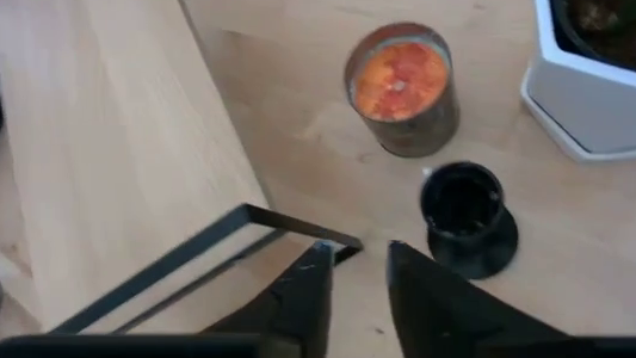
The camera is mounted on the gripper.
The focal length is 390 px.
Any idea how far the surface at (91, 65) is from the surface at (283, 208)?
204 millimeters
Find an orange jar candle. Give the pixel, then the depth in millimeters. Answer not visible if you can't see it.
(401, 86), 284 millimeters
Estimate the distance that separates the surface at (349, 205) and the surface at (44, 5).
339 millimeters
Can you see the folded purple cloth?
no
